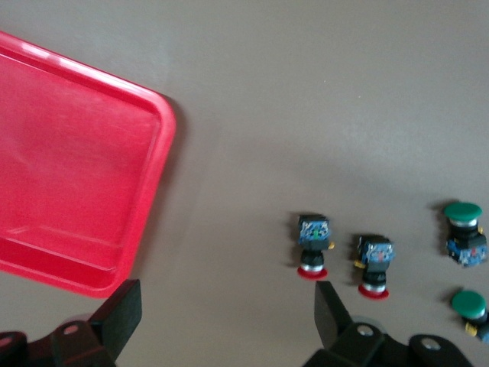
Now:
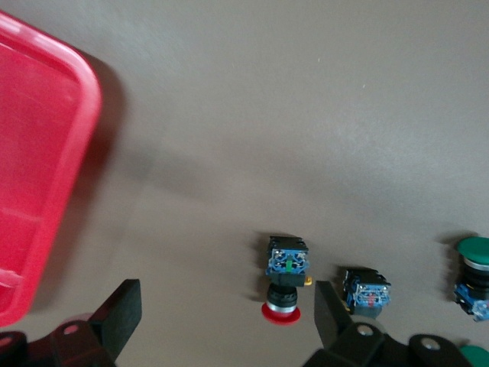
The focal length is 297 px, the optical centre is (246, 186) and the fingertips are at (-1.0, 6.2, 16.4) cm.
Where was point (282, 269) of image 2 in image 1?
[311, 237]
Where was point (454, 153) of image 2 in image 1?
[433, 139]
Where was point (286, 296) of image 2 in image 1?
[315, 258]
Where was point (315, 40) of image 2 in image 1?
[321, 68]
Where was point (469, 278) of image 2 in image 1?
[455, 234]
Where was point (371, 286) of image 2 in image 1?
[379, 245]
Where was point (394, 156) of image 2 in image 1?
[387, 146]
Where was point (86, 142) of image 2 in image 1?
[165, 157]
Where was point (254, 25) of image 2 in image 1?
[275, 61]
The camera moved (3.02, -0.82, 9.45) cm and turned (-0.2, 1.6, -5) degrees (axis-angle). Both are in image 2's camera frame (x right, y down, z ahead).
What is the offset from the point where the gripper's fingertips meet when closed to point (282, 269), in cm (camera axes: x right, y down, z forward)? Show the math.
Match in image 1: (311, 237)
Lens distortion: small
Without the rotation = (311, 237) rotated by (0.2, -1.6, 5) degrees = (298, 241)
Disparity in y = 241 - 269 = -28 px
Pixels from centre = 241 - 186 = 55 px
Depth = (focal length * move down - pixels from centre * move ahead) / disparity = (297 * (-0.82) - 55 * 9.45) / (-28) = (-243.54 - 519.75) / (-28) = -763.29 / (-28) = 27.3 cm
Right of the camera = (x - centre x) * depth / focal length = (282 - 246) * 27.3 / 297 = 3.3 cm
Down from the camera = (y - centre y) * depth / focal length = (269 - 186) * 27.3 / 297 = 7.6 cm
From the fingertips = (right, down, depth) - fingertips = (3.3, 7.6, 27.3) - (-1.0, 6.2, 16.4) = (4.3, 1.4, 10.9) cm
Between the fingers? no
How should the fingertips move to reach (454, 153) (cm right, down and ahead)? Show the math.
Match in image 1: (433, 139)
Lens distortion: small
Without the rotation = (433, 139) rotated by (0.2, -1.6, 5) degrees = (425, 155)
Disparity in x = 425 - 454 = -29 px
Pixels from centre = 425 - 246 = 179 px
Depth = (focal length * move right - pixels from centre * move ahead) / disparity = (297 * 3.02 - 179 * 9.45) / (-29) = (896.94 - 1691.55) / (-29) = -794.61 / (-29) = 27.4 cm
Right of the camera ~ 19.4 cm
Down from the camera ~ -3.1 cm
From the fingertips = (right, down, depth) - fingertips = (19.4, -3.1, 27.4) - (-1.0, 6.2, 16.4) = (20.4, -9.3, 11.0) cm
Between the fingers? no
